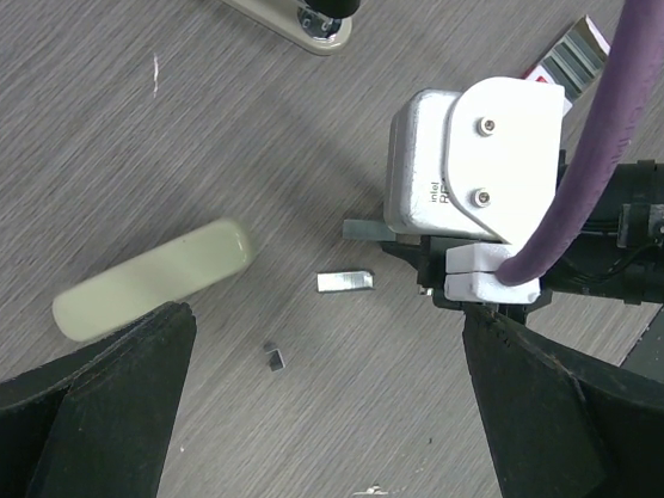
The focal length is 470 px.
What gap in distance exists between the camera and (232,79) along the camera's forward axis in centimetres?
28.2

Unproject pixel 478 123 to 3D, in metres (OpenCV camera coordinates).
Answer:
(0.039, -0.033, 0.125)

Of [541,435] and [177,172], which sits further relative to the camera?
[177,172]

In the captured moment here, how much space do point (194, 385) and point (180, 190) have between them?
0.379 ft

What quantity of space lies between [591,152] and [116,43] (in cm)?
27.0

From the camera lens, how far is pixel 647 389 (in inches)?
3.01

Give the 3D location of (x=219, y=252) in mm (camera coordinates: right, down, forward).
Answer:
(-55, 2, 229)

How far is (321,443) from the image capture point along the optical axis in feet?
0.971

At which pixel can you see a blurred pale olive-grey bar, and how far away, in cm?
[151,280], 22.7 cm

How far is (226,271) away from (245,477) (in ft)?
0.460

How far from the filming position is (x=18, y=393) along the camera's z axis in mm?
78

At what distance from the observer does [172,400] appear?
5.12 inches

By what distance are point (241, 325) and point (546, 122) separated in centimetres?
20.9

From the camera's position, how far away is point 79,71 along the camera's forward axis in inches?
10.36

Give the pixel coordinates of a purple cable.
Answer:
[622,122]

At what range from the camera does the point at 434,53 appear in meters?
0.312

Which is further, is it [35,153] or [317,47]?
[317,47]

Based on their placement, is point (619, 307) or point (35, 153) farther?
point (619, 307)

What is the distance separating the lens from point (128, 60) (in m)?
0.269
